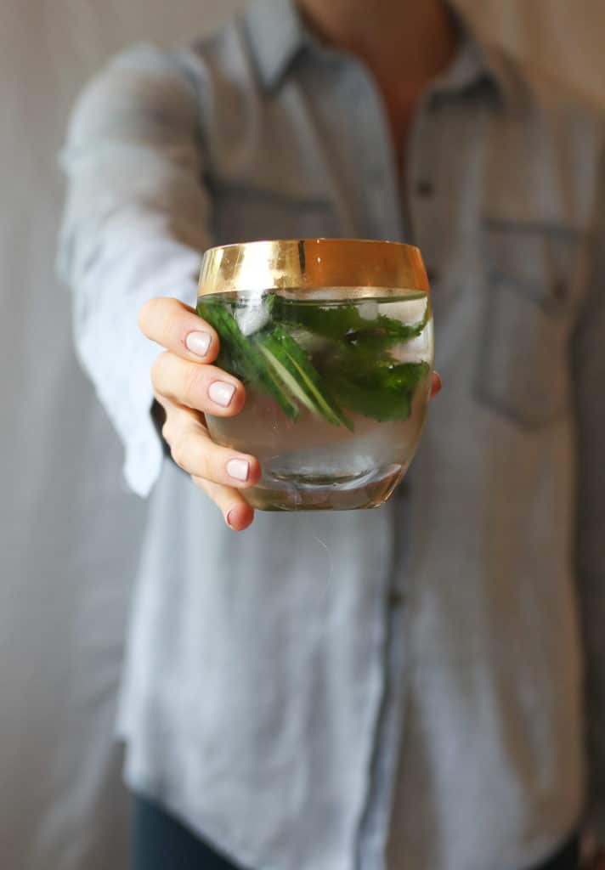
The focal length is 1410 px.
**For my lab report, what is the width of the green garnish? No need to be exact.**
About 41 mm.

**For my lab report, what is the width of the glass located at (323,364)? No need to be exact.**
About 94 mm.

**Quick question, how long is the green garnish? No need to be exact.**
My estimate is 79 mm.

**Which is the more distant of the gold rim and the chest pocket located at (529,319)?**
The chest pocket, by depth.

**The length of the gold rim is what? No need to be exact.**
Around 76 mm, longest side.

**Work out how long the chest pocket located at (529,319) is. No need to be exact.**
It's 135 mm long.

